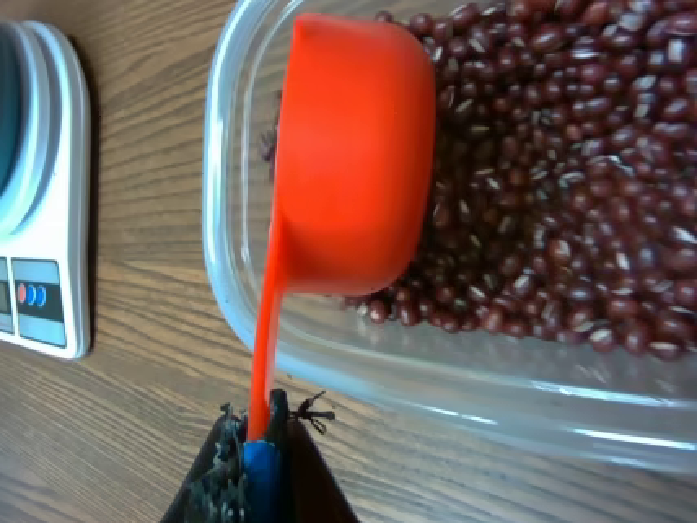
Depth to the spot at pixel [349, 496], please.
A: 21.3 cm B: 34.6 cm C: 13.1 cm

A: 21.3 cm

Give me the range from the camera to the spot at pixel [249, 193].
A: 9.8 cm B: 15.5 cm C: 6.2 cm

B: 15.5 cm

If you measured from the camera, would the spot at pixel [409, 297] or the spot at pixel [199, 232] be closer?
A: the spot at pixel [199, 232] B: the spot at pixel [409, 297]

B: the spot at pixel [409, 297]

Depth-wise, which is further back, the spot at pixel [362, 505] or the spot at pixel [263, 254]?
A: the spot at pixel [362, 505] B: the spot at pixel [263, 254]

A: the spot at pixel [362, 505]

